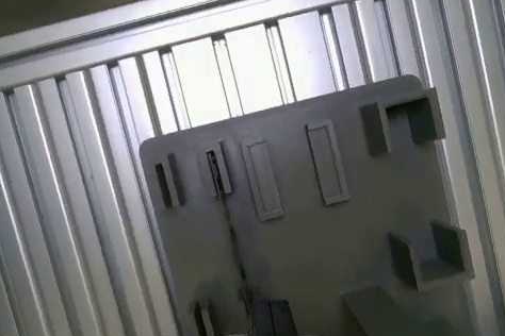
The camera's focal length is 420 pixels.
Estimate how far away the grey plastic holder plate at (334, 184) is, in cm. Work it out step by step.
Real size ≈ 20.8 cm
Edges: (166, 261), (445, 204)
Size in the image = √((445 - 166)² + (261 - 204)²) = 285 px
Distance = focal length · real size / size in the image = 420 · 20.8 / 285 = 30.7 cm
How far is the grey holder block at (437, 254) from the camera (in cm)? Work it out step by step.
Real size ≈ 5.1 cm
Edges: (393, 265), (468, 247)
Size in the image = √((468 - 393)² + (265 - 247)²) = 77 px
Distance = focal length · real size / size in the image = 420 · 5.1 / 77 = 27.8 cm
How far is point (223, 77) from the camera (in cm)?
30.8
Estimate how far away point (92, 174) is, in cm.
31.3
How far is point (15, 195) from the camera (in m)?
0.314
